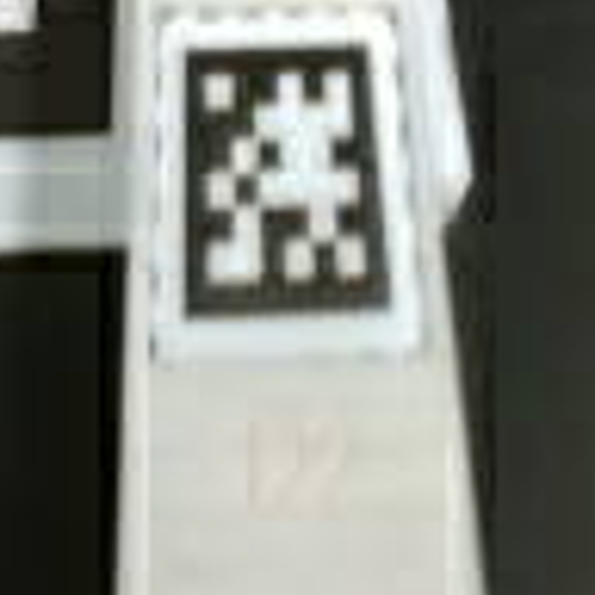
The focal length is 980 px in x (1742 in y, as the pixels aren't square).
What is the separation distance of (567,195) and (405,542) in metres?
0.063

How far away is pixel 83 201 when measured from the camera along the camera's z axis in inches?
5.16

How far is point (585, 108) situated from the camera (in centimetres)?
14.2

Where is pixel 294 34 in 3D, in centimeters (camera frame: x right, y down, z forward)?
(0.0, -1.6, 10.3)

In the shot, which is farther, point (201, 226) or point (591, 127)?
point (591, 127)

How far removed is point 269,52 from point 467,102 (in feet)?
0.157

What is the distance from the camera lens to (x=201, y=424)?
0.282ft

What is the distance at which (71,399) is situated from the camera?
121 millimetres

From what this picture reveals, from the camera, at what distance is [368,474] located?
8.5cm

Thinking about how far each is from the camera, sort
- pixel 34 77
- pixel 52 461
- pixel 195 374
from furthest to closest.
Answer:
1. pixel 34 77
2. pixel 52 461
3. pixel 195 374

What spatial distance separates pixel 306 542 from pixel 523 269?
0.194 ft

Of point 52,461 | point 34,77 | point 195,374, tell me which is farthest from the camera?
point 34,77

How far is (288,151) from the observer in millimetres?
97

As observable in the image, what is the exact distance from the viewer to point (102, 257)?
0.422ft

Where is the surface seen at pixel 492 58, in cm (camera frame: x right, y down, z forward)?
(2.9, -2.0, 14.4)

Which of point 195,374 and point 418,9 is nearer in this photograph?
point 195,374

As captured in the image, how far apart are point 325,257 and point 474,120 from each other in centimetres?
5.4

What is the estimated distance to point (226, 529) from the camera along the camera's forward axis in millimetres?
82

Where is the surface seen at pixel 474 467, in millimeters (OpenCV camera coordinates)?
(21, 12, 121)

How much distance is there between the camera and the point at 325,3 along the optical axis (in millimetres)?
105

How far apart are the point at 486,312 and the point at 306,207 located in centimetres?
4.2

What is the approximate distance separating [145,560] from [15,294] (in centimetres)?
5.3
